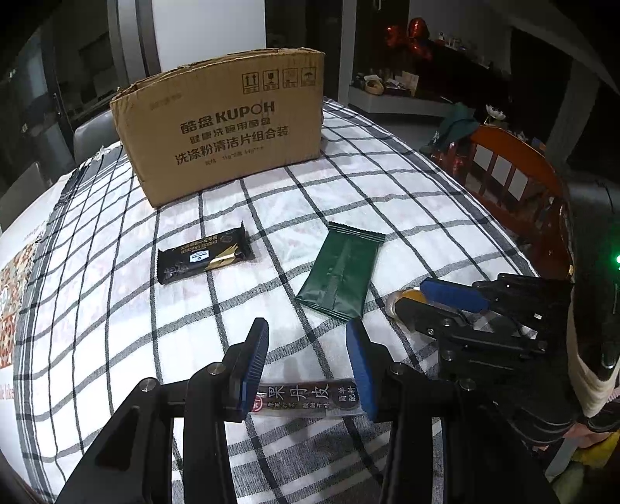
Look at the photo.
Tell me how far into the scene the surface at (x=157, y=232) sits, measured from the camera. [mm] 226 mm.
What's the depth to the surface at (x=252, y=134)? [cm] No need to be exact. 23 cm.
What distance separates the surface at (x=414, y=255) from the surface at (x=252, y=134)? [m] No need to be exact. 0.21 m.
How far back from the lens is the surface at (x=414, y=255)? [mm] 207 mm.
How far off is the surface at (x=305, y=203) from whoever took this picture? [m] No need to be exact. 0.25 m.
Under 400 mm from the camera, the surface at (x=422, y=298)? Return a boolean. True
